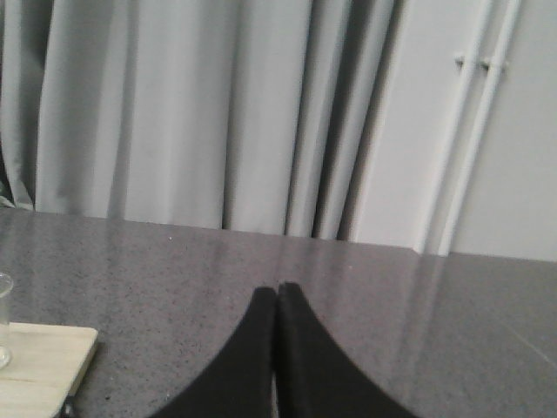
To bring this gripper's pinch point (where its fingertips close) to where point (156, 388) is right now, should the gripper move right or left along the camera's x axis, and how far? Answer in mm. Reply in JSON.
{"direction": "left", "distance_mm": 99}

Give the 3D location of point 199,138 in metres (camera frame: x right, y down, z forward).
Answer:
(-0.131, -0.099, 0.681)

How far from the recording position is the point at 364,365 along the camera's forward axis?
0.411 metres

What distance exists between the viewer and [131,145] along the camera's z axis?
2.312ft

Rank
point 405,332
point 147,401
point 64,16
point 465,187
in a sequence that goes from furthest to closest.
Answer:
point 465,187 → point 64,16 → point 405,332 → point 147,401

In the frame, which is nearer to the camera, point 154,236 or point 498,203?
point 154,236

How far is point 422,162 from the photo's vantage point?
746 millimetres

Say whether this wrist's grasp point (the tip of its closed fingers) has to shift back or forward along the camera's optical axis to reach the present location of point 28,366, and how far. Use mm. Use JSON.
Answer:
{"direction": "forward", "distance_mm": 197}

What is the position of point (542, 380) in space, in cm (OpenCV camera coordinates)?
(26.0, 18.1, 42.8)

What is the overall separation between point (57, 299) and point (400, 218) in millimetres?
557

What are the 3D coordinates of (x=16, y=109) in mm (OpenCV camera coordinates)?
(-385, -131, 625)

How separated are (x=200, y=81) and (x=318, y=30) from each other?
0.666ft

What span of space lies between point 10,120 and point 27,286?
29.5 centimetres

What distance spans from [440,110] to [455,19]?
0.465ft

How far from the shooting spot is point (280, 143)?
70.3cm

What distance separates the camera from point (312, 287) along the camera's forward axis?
0.559 m

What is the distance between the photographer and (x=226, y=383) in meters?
0.070

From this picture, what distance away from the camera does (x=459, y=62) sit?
0.706m

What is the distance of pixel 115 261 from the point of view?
54.7cm

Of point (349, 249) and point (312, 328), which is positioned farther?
point (349, 249)

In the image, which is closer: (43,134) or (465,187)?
(43,134)

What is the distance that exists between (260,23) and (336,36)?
0.120 m

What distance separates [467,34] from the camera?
2.282 ft

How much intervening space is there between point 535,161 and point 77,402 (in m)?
0.786

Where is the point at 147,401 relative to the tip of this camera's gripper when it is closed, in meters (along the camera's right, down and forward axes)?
(-0.101, 0.119, 0.206)

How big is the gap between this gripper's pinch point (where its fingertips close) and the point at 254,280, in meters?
0.443

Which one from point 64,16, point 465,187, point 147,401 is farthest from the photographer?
point 465,187
